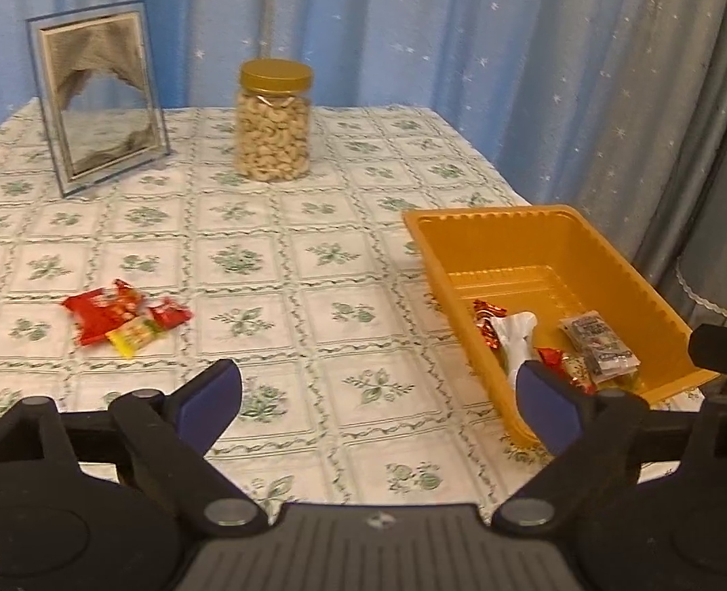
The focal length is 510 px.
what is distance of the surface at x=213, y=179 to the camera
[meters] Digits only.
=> 0.622
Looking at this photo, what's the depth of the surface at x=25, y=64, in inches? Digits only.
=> 27.1
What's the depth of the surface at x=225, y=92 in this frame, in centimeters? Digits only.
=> 81.5
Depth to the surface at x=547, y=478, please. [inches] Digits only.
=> 2.8
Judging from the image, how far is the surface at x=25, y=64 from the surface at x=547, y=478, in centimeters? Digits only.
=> 98.4
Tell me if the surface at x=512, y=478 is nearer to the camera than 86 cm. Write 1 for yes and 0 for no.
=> 1
